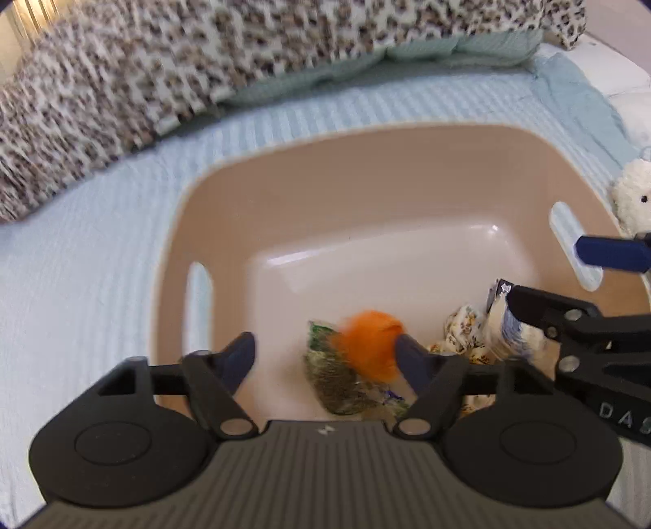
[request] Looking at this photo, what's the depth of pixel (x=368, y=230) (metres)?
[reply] Depth: 0.281 metres.
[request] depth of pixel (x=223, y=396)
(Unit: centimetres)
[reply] Approximately 7.1 centimetres.
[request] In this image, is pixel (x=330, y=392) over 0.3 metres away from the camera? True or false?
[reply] False
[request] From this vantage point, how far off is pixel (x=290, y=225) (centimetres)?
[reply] Estimated at 26.3 centimetres.
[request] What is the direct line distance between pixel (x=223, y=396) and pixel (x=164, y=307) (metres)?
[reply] Approximately 0.106 metres.
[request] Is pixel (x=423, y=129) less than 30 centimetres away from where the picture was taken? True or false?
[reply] True
